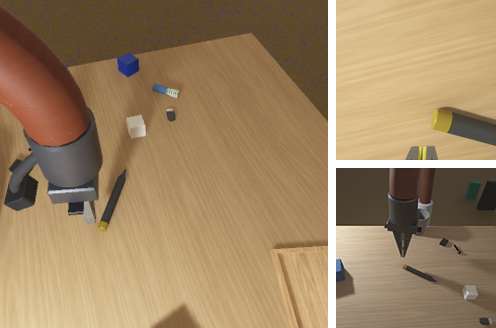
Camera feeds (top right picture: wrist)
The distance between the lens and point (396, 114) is 152 mm.
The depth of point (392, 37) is 126 mm.
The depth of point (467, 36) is 120 mm.
